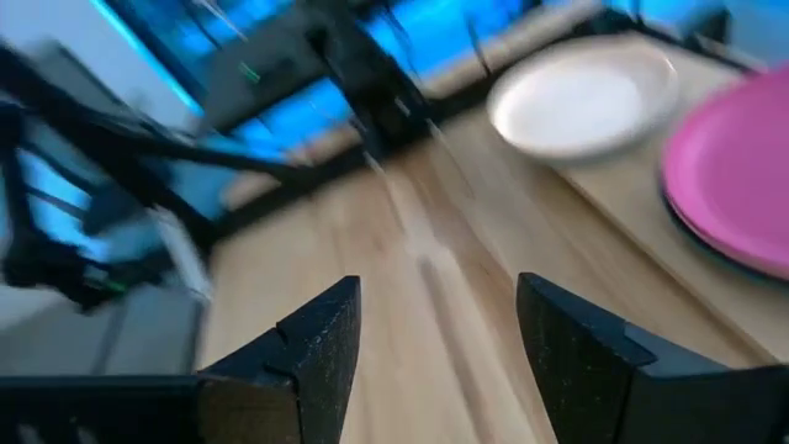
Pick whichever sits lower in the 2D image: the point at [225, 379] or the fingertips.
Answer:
The point at [225, 379] is lower in the 2D image.
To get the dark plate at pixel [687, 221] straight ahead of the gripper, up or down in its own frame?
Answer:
Move down.
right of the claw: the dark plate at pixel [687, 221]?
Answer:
yes
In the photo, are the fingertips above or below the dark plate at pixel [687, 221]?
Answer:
The fingertips appear below the dark plate at pixel [687, 221] in the photo.
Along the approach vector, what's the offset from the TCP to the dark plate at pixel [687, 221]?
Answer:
Roughly 16.9 centimetres ahead of the tips.
